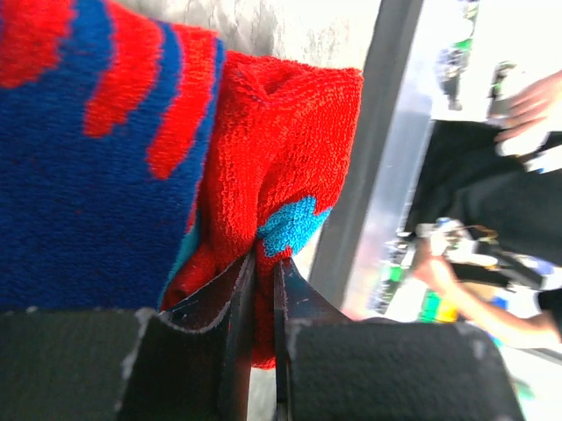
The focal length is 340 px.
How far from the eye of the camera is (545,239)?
942 millimetres

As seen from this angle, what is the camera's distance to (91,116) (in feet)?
0.244

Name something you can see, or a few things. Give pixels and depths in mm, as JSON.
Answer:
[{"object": "towel", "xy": [264, 149], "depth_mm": 104}]

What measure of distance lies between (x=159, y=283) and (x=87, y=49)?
6.1 cm

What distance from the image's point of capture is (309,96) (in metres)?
0.108

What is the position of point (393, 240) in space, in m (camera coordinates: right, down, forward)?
(0.229, 0.056, 0.690)

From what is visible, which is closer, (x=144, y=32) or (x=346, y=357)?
(x=346, y=357)

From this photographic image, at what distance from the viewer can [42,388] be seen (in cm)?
2.9

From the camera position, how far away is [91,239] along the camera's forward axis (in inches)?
3.26

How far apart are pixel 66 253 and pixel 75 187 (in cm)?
1.6

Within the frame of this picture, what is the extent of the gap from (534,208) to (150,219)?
112.1 centimetres

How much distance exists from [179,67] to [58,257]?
5.3 centimetres

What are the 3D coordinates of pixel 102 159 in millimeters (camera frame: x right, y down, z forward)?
(-41, -12, 78)

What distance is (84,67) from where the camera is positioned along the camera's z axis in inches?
2.77

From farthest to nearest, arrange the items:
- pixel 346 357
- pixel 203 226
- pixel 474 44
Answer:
pixel 474 44 → pixel 203 226 → pixel 346 357

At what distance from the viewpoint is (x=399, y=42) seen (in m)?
0.298

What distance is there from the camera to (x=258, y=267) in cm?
11.9

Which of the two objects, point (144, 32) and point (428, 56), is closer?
point (144, 32)
